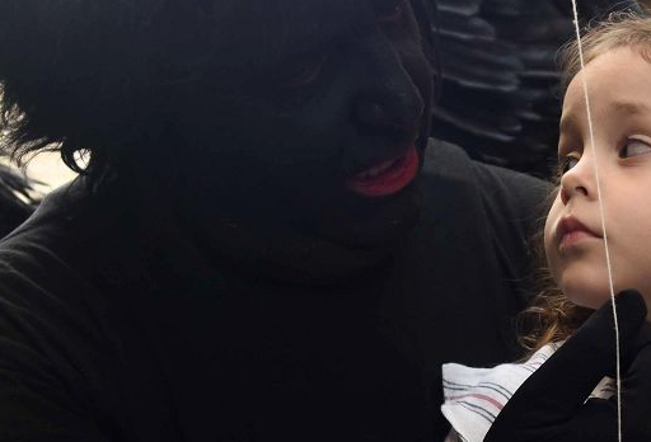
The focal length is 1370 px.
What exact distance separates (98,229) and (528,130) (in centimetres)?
73

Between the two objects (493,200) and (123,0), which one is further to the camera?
(493,200)

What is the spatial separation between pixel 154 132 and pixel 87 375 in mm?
202

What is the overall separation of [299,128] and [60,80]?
19 centimetres

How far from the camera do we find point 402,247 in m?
1.25

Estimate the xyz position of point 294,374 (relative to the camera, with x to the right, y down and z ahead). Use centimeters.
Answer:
(-3, 13, 115)

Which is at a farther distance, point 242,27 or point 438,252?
point 438,252

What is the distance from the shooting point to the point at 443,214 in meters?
1.33

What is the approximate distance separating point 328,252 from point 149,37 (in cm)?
22

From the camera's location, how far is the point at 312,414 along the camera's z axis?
114cm

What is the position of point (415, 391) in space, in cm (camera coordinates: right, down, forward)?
(8, 15, 119)

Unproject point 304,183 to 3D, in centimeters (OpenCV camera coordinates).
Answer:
(-2, -3, 107)

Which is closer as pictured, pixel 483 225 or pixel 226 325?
pixel 226 325

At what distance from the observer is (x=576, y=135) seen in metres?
1.22

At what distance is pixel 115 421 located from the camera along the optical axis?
1109 millimetres

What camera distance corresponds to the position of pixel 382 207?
3.57 ft

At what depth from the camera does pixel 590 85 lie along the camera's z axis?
47.5 inches

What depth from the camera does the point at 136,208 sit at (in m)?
1.19

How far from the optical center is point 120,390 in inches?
44.1

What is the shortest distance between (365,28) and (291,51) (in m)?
0.06

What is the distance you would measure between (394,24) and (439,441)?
357 millimetres
